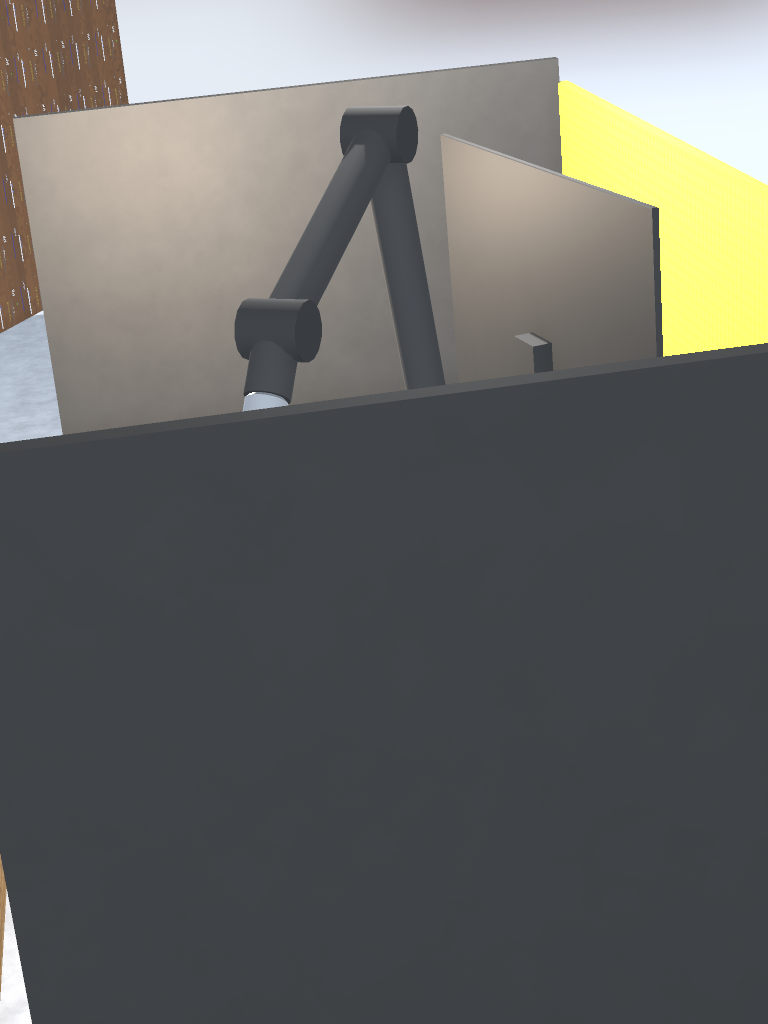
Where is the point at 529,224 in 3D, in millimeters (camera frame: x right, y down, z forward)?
(174, -344, 2198)

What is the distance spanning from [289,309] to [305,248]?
0.318ft

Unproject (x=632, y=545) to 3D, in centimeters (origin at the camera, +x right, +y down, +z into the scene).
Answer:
(17.0, 2.3, 125.5)

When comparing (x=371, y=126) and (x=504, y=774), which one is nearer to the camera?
(x=504, y=774)

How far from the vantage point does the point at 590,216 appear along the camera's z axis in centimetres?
203.8

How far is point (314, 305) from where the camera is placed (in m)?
1.787

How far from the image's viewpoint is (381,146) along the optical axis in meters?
1.927

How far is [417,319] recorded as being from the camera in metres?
2.061

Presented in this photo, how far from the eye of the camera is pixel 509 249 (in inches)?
89.39

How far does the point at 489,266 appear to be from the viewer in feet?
7.684

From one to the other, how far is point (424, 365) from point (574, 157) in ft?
2.824

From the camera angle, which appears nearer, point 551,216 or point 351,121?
point 351,121

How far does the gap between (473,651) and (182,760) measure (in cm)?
21.3

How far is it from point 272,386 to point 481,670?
564 millimetres

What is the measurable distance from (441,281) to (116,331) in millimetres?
523

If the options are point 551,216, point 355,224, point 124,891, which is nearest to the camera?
point 124,891

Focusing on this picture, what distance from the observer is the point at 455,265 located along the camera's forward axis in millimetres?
2453

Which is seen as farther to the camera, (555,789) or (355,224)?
(355,224)

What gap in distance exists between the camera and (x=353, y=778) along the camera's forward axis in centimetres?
128.4

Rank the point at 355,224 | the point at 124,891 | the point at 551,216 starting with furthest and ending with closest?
the point at 551,216 → the point at 355,224 → the point at 124,891

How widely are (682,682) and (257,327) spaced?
0.647m

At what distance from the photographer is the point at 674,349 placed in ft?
7.993

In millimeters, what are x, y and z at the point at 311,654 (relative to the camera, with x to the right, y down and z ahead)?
(-49, 97, 1245)
